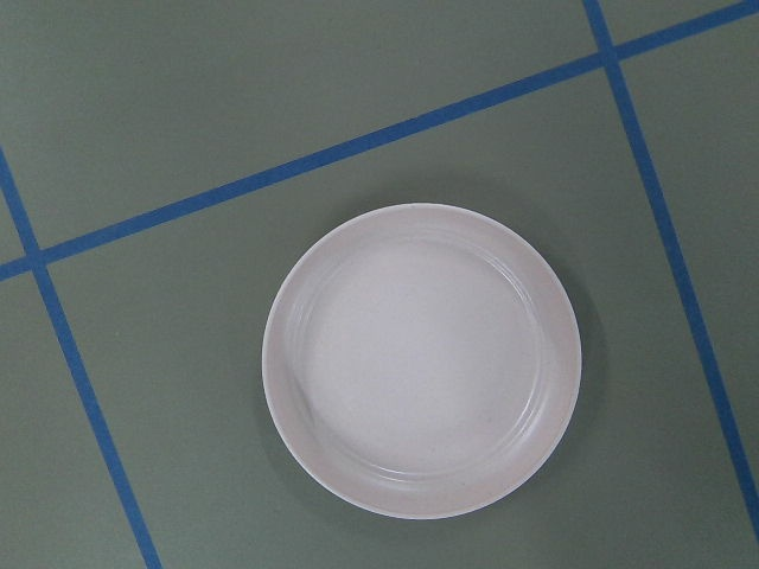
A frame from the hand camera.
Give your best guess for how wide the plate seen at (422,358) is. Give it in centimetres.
20.1 centimetres
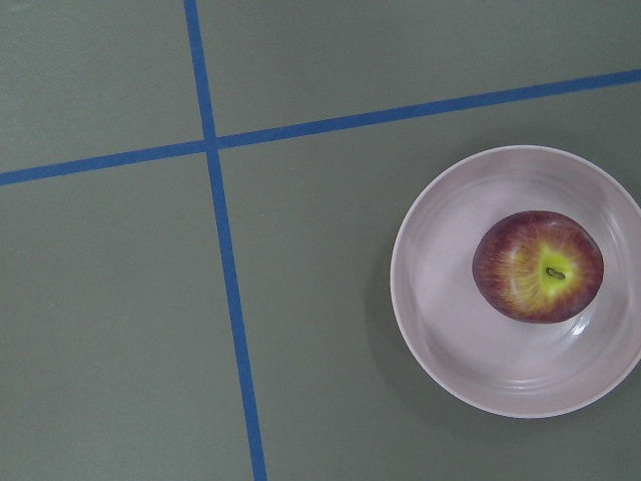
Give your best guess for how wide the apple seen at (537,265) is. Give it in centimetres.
7.8 centimetres
